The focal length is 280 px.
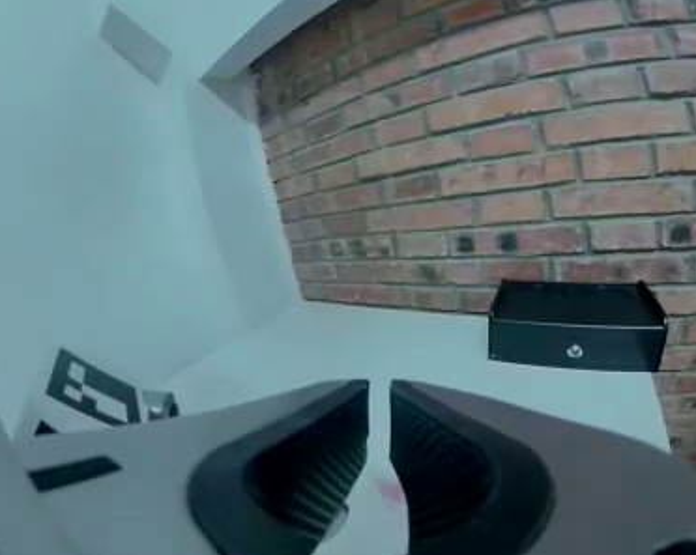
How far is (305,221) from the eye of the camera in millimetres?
729

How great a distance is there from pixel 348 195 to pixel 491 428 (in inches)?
23.33

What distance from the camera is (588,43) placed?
9.59 inches

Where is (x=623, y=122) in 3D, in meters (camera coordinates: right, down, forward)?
(0.397, -0.219, 0.260)

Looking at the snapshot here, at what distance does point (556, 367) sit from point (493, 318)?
0.381 feet

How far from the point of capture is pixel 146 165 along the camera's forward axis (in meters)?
0.545

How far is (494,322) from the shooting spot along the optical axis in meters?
0.368

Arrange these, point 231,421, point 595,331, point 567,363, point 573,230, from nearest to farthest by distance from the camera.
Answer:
point 231,421 → point 595,331 → point 567,363 → point 573,230

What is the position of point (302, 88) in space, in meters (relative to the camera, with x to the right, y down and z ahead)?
(-0.118, -0.443, 0.585)

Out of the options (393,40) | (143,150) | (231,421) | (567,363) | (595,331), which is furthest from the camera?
(143,150)

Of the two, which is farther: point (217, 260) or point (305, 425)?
point (217, 260)

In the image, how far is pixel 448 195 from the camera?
47.7 centimetres

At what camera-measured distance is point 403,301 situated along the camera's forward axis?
0.630 m

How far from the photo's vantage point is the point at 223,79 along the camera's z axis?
62.6cm

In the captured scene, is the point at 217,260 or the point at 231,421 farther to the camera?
the point at 217,260

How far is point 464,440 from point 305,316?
69.1cm

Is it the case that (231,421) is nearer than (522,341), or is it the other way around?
(231,421)

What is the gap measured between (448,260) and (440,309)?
0.113m

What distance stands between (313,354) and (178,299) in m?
0.331

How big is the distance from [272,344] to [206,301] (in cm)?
19.0

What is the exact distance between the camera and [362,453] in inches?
4.21

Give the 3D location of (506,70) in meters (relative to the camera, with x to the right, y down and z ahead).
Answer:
(0.245, -0.327, 0.335)

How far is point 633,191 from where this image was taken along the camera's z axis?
0.943 feet
